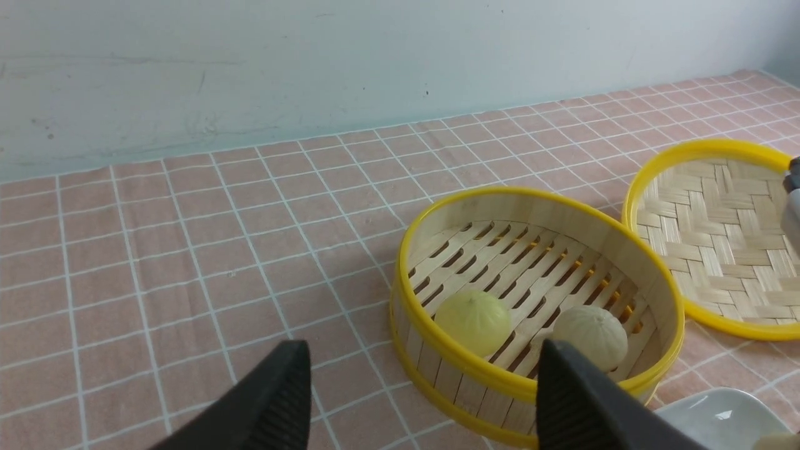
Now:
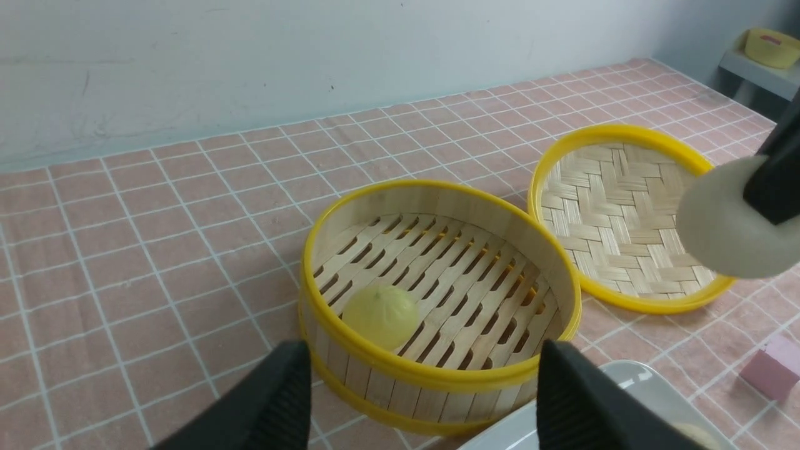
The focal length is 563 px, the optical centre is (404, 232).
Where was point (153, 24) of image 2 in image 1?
[264, 28]
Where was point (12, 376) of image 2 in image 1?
[128, 352]
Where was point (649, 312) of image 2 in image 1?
[754, 338]
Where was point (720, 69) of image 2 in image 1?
out of view
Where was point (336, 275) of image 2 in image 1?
[428, 278]
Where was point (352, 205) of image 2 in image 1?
[445, 210]
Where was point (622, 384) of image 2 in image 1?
[723, 413]
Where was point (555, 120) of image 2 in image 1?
[654, 131]
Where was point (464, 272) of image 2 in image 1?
[556, 284]
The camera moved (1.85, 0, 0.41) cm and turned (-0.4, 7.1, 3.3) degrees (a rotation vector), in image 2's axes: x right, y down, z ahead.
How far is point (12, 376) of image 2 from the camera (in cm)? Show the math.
Same point in image 1: (128, 352)
Lens distortion: small
Corrected for the turn = (128, 352) rotated by (0.4, -7.1, -3.3) degrees = (44, 375)
Disparity in x = 44 - 12 = 32 px
Pixels from centre = 44 - 404 = -360 px
Depth = (focal length · move right - pixels from centre · move ahead) / disparity = (563 · 1.85 - (-360) · 0.41) / 32 = (1041.55 - (-147.6)) / 32 = 1189.15 / 32 = 37.2 cm
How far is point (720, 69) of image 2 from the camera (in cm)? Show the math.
Same point in image 1: out of view, so can't triangulate
Estimated depth ≈ 120.5 cm
